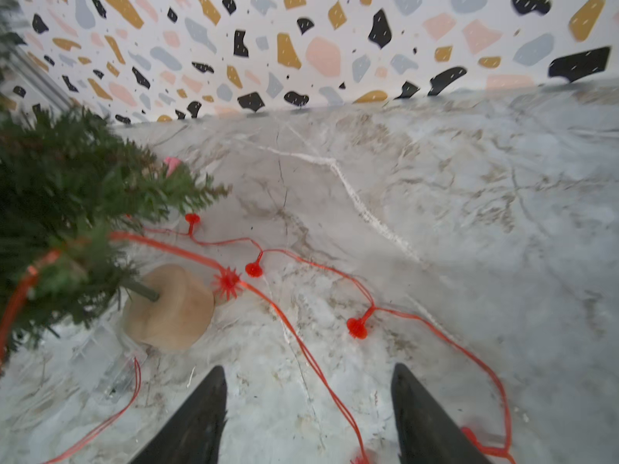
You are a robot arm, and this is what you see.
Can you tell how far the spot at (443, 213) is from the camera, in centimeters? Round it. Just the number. 28
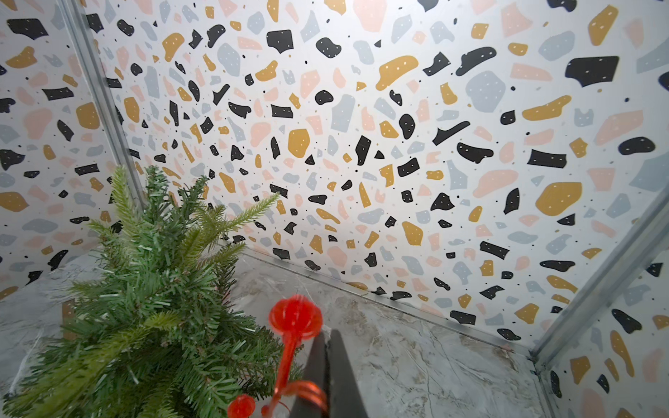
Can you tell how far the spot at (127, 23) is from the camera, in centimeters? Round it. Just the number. 54
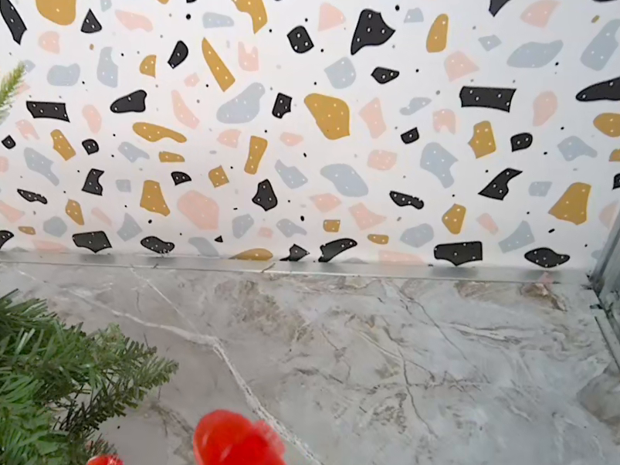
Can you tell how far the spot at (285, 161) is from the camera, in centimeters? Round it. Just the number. 64
